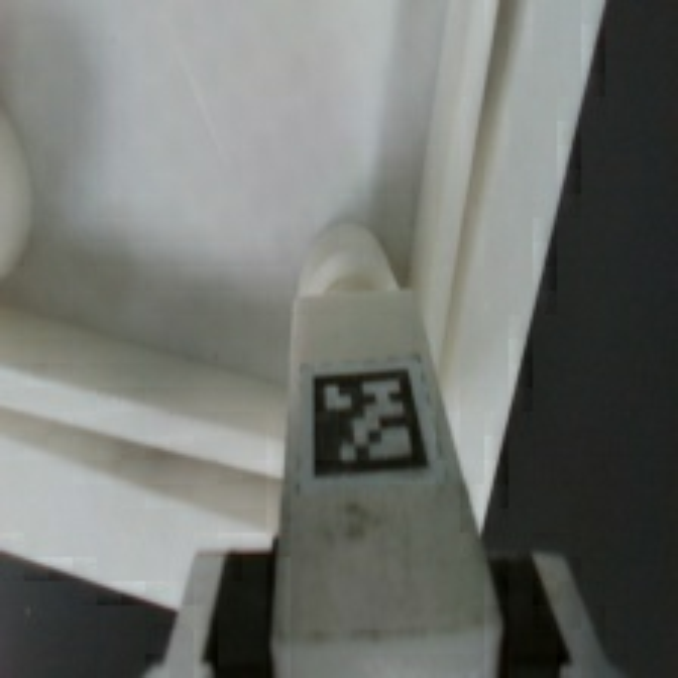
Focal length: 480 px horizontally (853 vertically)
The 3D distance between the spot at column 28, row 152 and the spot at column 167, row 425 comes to 2.5 in.
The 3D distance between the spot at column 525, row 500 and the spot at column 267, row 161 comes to 4.6 in.
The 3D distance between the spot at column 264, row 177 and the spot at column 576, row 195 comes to 4.1 in.
